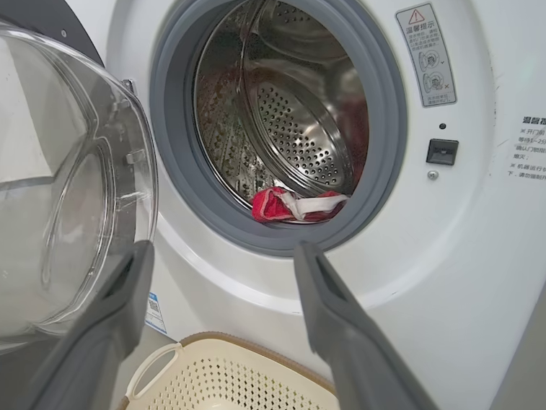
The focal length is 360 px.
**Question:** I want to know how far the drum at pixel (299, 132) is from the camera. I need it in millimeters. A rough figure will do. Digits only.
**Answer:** 823

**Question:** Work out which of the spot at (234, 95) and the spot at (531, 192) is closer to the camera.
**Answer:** spot at (531, 192)

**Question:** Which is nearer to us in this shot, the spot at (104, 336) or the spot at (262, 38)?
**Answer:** spot at (104, 336)

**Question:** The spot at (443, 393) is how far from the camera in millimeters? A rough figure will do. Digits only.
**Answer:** 423

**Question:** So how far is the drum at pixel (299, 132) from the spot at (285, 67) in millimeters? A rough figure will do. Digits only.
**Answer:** 141

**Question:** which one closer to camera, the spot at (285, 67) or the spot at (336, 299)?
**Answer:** spot at (336, 299)

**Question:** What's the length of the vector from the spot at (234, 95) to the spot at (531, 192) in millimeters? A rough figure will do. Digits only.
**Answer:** 637

